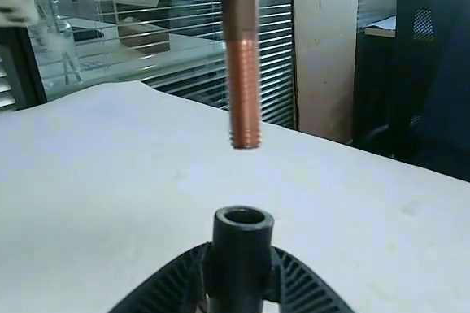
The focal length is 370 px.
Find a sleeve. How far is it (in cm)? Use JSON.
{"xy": [242, 253], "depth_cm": 11.7}
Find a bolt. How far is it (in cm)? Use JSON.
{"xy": [242, 77], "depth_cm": 10.3}
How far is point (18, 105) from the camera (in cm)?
71.8
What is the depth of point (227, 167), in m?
0.454
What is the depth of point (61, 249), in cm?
32.6
